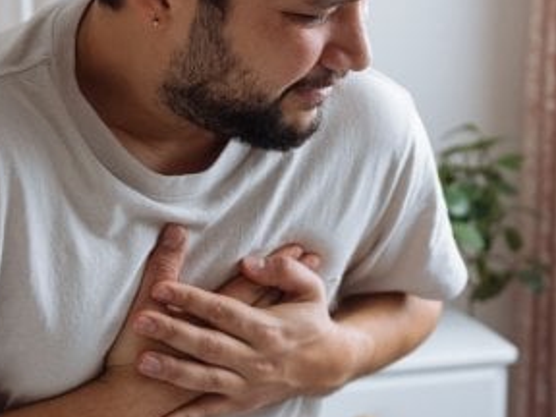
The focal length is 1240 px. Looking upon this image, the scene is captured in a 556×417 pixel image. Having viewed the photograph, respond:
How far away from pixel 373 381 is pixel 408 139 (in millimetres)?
799

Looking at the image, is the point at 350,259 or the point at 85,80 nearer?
the point at 85,80

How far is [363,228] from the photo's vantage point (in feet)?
3.81

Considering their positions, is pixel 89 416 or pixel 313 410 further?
pixel 313 410

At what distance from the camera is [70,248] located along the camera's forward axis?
965mm

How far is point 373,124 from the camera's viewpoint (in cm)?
112

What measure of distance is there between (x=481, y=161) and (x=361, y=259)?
1.17 metres

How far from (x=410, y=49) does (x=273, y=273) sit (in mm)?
1313

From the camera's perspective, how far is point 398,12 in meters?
2.28

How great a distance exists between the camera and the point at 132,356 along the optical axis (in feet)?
3.29

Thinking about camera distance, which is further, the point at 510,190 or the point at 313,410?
the point at 510,190

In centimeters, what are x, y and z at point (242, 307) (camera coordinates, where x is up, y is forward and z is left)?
(-8, 102, 3)

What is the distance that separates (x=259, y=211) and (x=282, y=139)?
89mm

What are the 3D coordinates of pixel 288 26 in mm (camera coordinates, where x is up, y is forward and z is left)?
(138, 939, -8)

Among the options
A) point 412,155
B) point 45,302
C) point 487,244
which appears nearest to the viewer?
point 45,302

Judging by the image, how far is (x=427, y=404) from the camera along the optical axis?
1913 mm

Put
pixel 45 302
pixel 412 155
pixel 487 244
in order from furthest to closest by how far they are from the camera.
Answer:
pixel 487 244 > pixel 412 155 > pixel 45 302

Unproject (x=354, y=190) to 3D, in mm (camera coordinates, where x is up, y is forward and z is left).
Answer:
(17, 1118, -69)

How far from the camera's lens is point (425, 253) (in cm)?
120

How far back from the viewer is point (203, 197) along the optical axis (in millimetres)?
1026

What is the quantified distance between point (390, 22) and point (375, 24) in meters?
0.03

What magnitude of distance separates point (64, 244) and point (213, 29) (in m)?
0.20

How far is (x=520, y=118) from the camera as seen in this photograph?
7.85ft
